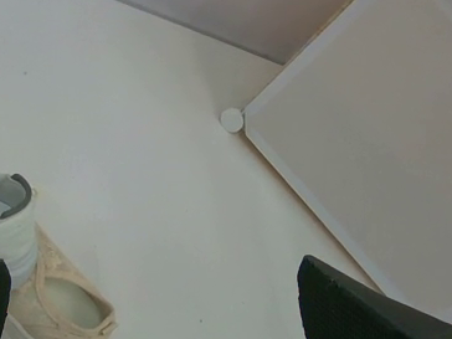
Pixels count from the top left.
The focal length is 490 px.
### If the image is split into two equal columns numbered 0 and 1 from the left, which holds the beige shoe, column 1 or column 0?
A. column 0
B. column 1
A

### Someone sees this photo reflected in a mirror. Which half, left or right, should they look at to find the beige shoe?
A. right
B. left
A

